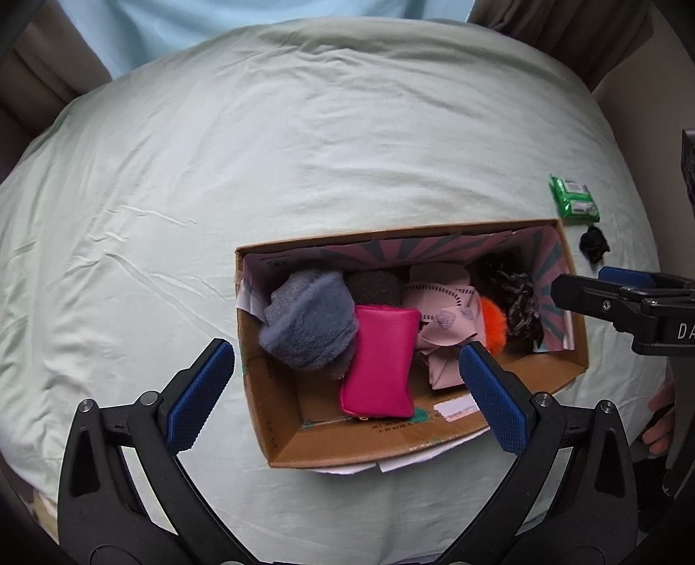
[request] What's the distance from my viewpoint to the bed at pixel (261, 152) (centimeters)?
[reply] Its depth is about 30.8 cm.
[request] Tell me how far it is between the point at (349, 335) and the cardboard box at pixel (278, 439). (in centimeters)
[reply] Approximately 10.3 cm.
[request] Locate a black printed scarf and estimate the distance from the camera (centimeters).
[reply] (517, 296), 24.1 cm
[request] Looking at this photo, what's the depth of the point at (358, 69) (centimeters)?
[reply] Close to 34.5 cm.
[request] I'm trying to figure out if the point at (168, 148) or the pale pink cloth is closer to the camera. Which?
[reply] The pale pink cloth is in front.
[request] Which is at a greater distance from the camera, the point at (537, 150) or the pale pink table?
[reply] This photo doesn't show any pale pink table.
